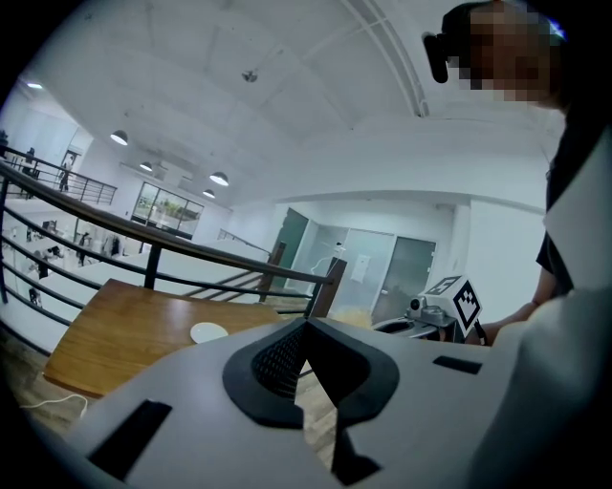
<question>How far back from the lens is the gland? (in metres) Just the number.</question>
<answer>No gland visible.</answer>
<question>I need the depth offset of the spot at pixel (370, 235) relative to the spot at pixel (356, 118), please. (in metres) Just the number.</question>
<answer>1.62</answer>
<question>Find the plate. Give the pixel, then the depth in metres.</question>
<answer>(208, 332), 0.50 m</answer>
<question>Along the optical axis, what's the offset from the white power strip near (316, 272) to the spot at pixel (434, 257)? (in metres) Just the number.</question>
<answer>No white power strip in this image.</answer>
